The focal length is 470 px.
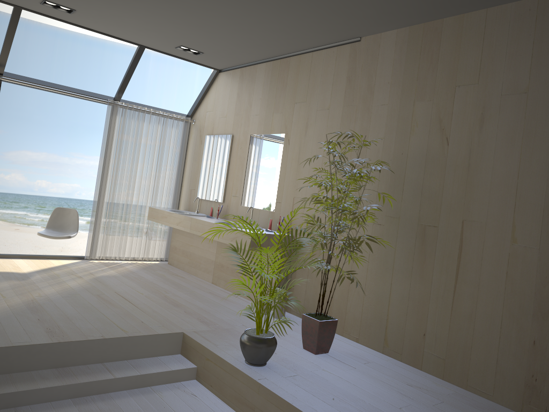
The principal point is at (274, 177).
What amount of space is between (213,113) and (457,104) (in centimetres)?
364

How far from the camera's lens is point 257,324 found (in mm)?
3309

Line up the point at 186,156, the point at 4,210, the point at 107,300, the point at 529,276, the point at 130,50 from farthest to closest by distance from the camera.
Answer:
the point at 130,50, the point at 4,210, the point at 186,156, the point at 107,300, the point at 529,276

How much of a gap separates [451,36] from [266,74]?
241cm

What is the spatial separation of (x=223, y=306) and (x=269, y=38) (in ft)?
9.05

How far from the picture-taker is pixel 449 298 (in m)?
3.48

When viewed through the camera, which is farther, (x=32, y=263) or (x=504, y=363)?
(x=32, y=263)

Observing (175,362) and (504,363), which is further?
(175,362)

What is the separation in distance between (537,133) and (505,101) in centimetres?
33

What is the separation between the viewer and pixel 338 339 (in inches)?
161

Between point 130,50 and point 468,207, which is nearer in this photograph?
point 468,207

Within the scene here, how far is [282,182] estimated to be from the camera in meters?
5.15

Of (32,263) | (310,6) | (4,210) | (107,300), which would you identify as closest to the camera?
(310,6)

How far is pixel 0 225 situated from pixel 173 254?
10.6m

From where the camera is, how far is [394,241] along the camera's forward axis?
392cm

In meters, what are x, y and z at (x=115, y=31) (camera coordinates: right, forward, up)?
(-1.81, 5.39, 1.65)

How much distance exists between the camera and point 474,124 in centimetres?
350

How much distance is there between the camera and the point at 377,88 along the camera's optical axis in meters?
4.28

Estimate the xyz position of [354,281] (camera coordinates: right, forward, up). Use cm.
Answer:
(71, 419, -92)

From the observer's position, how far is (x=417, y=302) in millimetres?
3678

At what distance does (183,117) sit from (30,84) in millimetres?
2007

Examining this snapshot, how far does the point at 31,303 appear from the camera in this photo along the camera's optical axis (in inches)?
155

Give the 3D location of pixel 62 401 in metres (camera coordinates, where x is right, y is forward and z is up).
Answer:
(-1.30, 2.92, -1.37)
